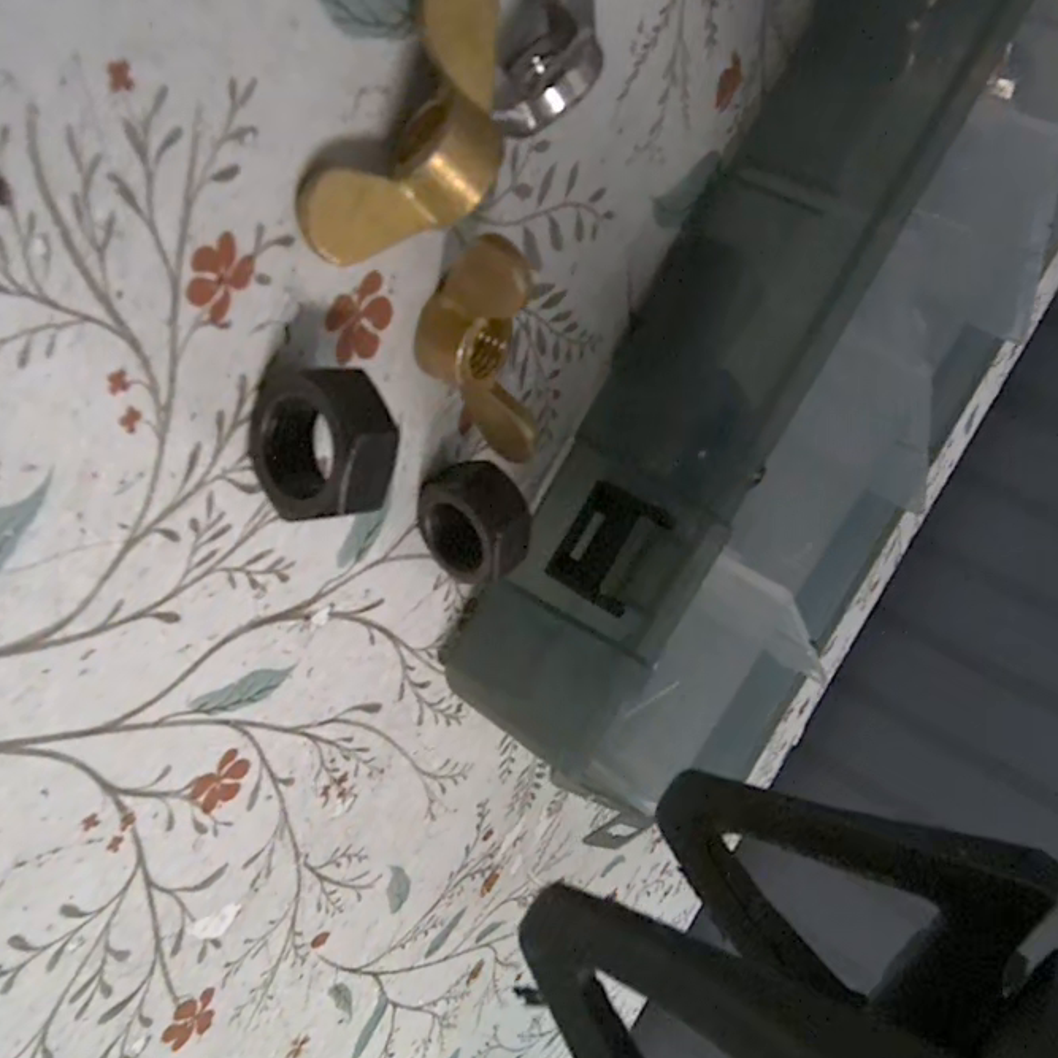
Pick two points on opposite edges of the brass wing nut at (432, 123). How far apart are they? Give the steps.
Physical span ≈ 4.6 cm
Edge pixels: (354, 263), (500, 4)
Span in pixels = √((500 − 354)² + (263 − 4)²) = 297 px
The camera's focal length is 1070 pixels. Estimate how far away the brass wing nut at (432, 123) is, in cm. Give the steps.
Depth = focal length × physical span ÷ span in pixels = 1070 × 4.6 ÷ 297 = 16.6 cm
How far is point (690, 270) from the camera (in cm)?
27.0
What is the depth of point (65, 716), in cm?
18.7
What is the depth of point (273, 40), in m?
0.15
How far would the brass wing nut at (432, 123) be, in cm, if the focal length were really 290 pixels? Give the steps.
Depth = focal length × physical span ÷ span in pixels = 290 × 4.6 ÷ 297 = 4.5 cm
